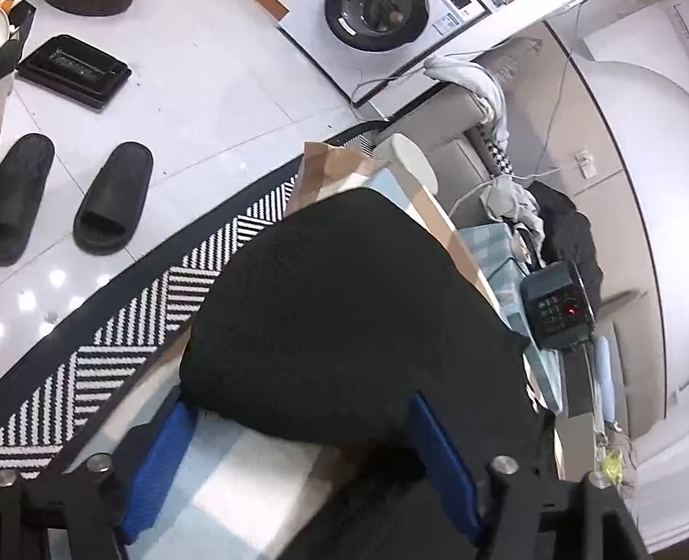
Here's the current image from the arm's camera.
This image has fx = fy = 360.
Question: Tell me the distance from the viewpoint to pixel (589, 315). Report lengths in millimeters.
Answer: 944 millimeters

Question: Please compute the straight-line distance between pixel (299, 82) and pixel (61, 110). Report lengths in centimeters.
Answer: 107.9 centimeters

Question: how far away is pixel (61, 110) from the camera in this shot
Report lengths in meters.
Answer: 0.551 meters

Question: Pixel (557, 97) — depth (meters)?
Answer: 1.657 meters

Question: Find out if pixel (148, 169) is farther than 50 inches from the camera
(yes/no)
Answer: No

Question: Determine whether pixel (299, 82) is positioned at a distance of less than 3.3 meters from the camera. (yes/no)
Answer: Yes

